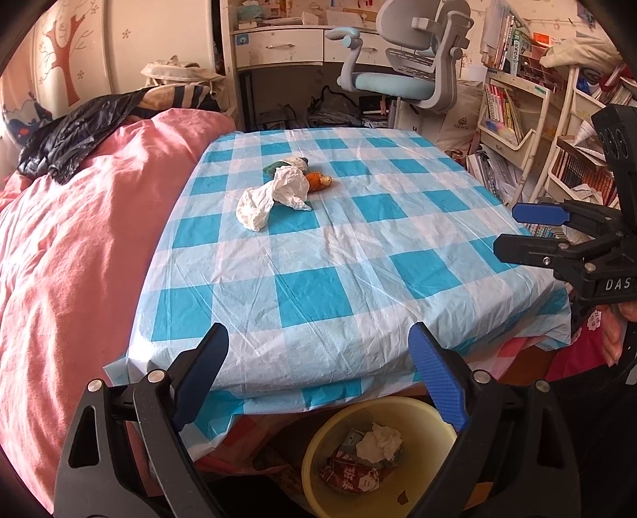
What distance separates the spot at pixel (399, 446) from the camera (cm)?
36.9
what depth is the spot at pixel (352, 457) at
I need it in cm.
37.4
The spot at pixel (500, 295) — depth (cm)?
18.8
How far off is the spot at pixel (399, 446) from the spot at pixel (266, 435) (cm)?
27.3
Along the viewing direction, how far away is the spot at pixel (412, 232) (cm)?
25.9
